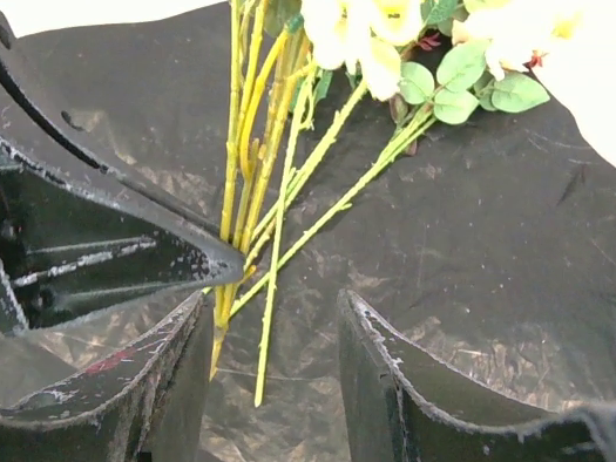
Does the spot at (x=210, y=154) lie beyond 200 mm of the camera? Yes
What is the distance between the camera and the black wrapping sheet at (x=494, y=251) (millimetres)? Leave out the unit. 414
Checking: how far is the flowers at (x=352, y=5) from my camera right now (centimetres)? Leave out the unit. 14.2
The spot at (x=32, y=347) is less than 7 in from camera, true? No
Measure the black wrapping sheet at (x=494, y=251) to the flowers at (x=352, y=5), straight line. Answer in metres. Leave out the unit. 0.314
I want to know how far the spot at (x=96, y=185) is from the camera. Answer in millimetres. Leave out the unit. 159
